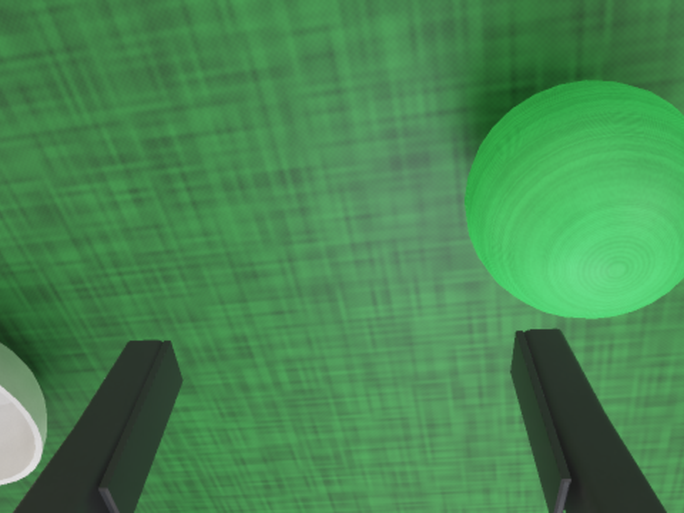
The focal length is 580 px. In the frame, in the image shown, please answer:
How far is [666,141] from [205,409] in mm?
240

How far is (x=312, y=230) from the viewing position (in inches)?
8.96

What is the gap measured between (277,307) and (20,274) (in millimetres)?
111

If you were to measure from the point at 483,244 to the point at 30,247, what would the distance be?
0.19 metres

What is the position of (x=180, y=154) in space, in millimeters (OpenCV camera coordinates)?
(-59, -37, 214)

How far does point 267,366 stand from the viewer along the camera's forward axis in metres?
0.27

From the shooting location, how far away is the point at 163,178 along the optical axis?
0.22m

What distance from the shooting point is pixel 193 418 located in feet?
0.98

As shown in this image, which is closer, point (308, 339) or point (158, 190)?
point (158, 190)

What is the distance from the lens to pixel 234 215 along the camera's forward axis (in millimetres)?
227

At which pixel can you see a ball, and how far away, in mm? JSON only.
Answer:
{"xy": [592, 200], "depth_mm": 138}

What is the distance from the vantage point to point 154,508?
0.35 m

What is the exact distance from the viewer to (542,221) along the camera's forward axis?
5.70 inches

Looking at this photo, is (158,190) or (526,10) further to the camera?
(158,190)

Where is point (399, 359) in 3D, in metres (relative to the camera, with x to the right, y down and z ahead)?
(0.026, 0.047, 0.263)

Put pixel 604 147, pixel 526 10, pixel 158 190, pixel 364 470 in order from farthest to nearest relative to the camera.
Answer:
1. pixel 364 470
2. pixel 158 190
3. pixel 526 10
4. pixel 604 147

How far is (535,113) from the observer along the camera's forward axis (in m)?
0.15

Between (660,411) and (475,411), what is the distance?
8.7 cm
